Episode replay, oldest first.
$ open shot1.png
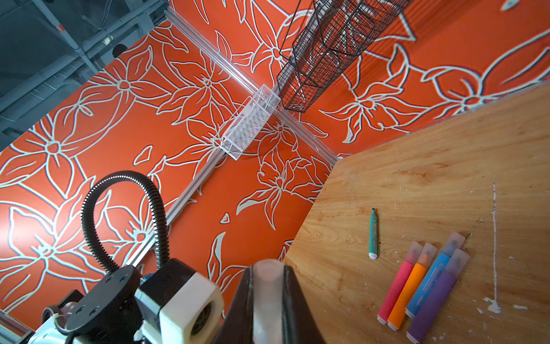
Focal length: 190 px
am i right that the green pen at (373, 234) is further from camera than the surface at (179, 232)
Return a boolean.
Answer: false
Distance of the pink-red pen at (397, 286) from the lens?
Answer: approximately 30.8 centimeters
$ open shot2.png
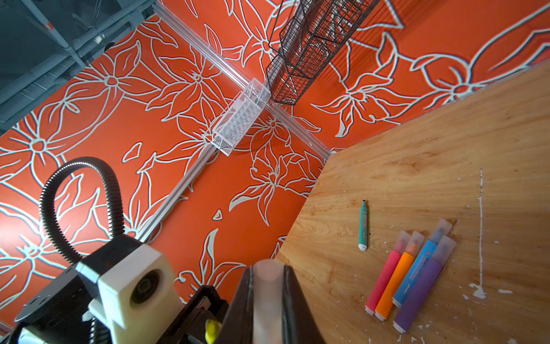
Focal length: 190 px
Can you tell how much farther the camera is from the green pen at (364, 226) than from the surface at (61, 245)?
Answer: approximately 20.8 centimeters
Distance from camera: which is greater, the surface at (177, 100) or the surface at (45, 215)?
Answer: the surface at (177, 100)
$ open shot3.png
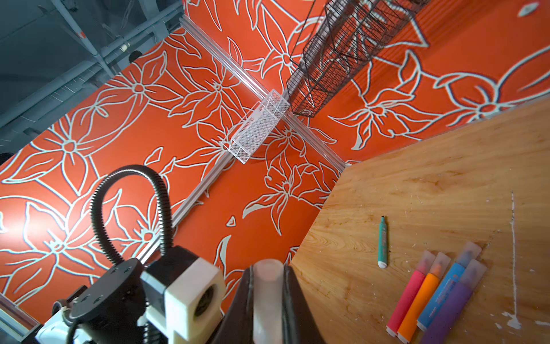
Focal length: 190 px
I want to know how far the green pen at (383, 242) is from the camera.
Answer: approximately 40.3 centimeters
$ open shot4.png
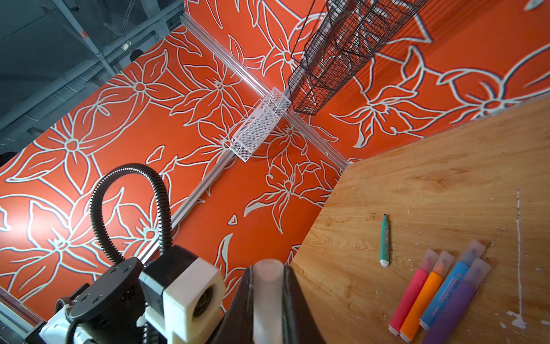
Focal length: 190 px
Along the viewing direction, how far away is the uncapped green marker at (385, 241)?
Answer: approximately 40.0 centimeters
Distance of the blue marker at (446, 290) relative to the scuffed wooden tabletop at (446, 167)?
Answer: approximately 25.1 centimeters
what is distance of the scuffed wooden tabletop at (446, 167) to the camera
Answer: approximately 40.4 centimeters
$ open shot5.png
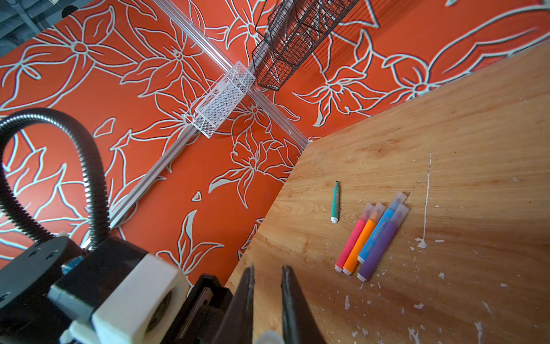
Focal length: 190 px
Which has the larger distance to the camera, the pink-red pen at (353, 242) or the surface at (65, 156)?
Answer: the surface at (65, 156)
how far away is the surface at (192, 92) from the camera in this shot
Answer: approximately 77.6 centimeters
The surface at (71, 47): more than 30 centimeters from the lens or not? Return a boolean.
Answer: true
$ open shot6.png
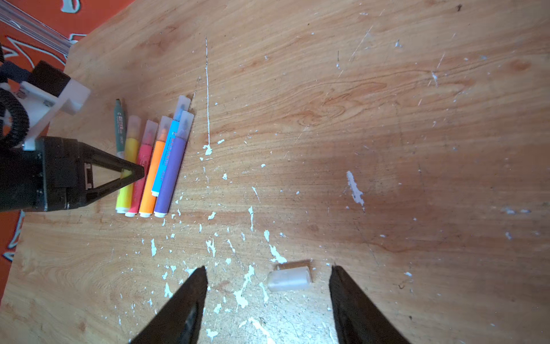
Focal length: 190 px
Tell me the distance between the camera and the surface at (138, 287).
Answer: approximately 24.9 centimeters
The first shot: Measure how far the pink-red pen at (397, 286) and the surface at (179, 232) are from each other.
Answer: approximately 64.4 centimeters
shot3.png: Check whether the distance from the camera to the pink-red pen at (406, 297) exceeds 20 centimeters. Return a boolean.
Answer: true
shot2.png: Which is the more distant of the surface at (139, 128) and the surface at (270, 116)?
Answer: the surface at (270, 116)
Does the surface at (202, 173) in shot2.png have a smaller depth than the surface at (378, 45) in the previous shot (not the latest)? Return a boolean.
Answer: false
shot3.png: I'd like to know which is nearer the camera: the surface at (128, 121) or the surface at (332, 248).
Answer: the surface at (332, 248)
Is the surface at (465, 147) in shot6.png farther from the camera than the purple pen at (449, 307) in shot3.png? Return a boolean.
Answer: false
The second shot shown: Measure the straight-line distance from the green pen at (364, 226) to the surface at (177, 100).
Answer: approximately 76.0 centimeters
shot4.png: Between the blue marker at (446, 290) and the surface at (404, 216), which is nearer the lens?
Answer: the blue marker at (446, 290)
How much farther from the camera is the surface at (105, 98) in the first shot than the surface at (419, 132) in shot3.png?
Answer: 14.2 centimeters
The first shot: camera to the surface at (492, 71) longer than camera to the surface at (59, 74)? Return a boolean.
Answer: false
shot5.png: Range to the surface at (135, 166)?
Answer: approximately 66.1 centimeters
